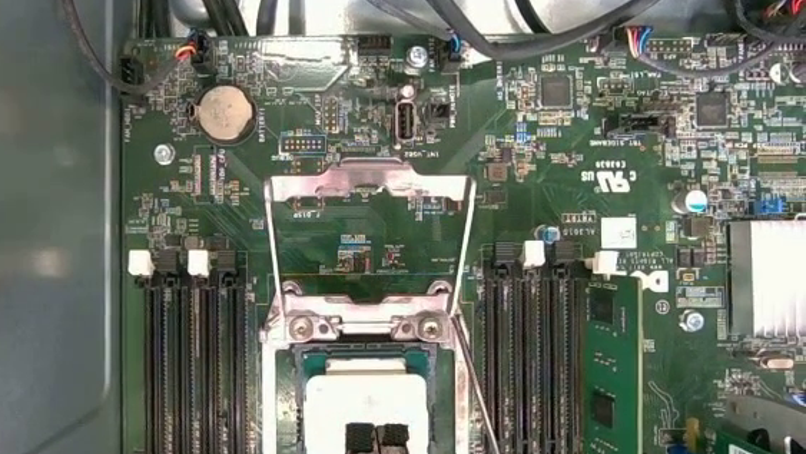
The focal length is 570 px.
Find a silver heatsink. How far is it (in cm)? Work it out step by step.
Pixel: (766, 248)
Opposite edges: (767, 221), (767, 338)
Apparent span = 338 - 221 = 117 px
Real span: about 4.2 cm
Distance = focal length * real span / apparent span = 570 * 4.2 / 117 = 20.5 cm
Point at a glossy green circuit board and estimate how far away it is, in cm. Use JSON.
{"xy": [553, 151], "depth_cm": 21.0}
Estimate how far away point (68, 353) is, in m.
0.18
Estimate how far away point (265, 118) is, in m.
0.21
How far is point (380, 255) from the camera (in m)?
0.21
